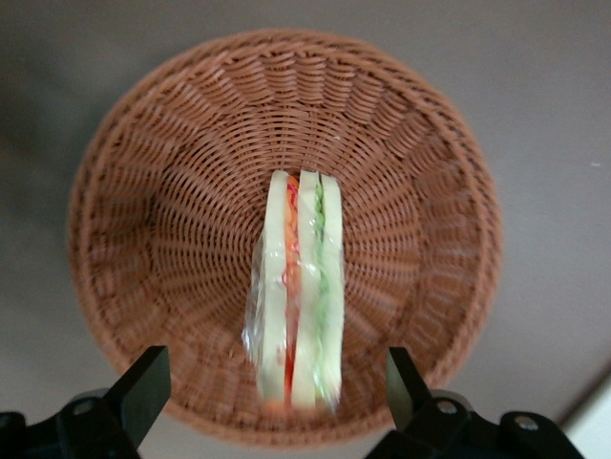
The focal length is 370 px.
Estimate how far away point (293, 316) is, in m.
0.220
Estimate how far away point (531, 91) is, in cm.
28.4
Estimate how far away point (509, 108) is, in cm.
28.6
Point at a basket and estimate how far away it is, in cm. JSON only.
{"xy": [162, 220], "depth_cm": 28.7}
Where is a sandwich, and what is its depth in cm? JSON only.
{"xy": [300, 288], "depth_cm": 22.5}
